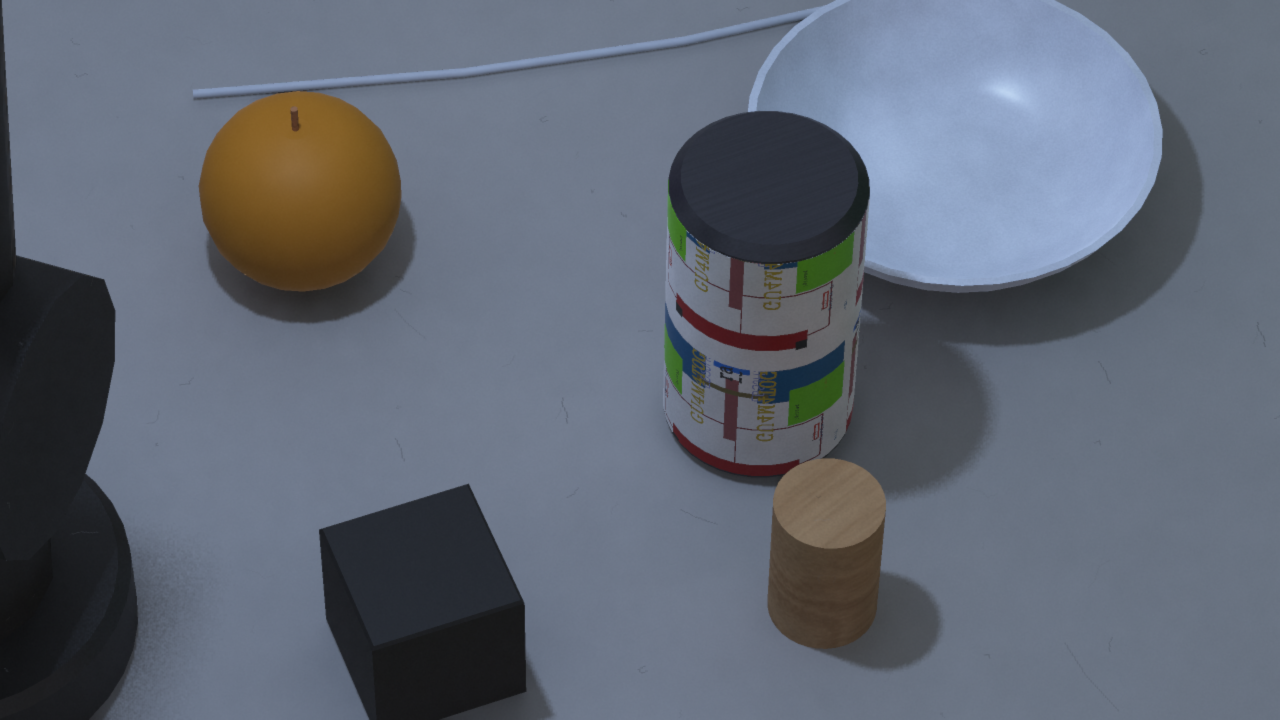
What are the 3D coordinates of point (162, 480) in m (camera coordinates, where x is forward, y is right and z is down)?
(1.463, -0.164, 0.041)

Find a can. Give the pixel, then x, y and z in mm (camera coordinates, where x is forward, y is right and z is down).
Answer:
(763,291), at (1384, 40, -22)

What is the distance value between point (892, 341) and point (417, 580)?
0.222m

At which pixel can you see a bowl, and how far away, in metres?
(975,132), 1.563 metres

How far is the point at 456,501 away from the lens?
139.4 cm

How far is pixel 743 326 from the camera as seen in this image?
140.0 centimetres

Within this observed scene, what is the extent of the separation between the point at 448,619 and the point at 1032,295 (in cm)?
27.5

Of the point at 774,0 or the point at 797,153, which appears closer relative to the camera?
the point at 797,153

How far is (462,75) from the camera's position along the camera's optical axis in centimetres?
158.1

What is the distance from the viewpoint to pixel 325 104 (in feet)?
4.888

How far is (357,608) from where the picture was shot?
1.366m

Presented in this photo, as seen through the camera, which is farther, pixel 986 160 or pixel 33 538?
pixel 986 160

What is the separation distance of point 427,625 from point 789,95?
0.286m

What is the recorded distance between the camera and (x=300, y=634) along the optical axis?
142.3 cm

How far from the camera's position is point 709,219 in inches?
54.28

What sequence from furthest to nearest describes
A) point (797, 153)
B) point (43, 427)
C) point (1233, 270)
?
1. point (1233, 270)
2. point (797, 153)
3. point (43, 427)

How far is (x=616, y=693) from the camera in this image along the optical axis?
1.409m

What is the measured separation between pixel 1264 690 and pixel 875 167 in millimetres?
257

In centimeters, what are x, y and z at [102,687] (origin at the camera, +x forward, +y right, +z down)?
(139.4, -17.6, 10.7)
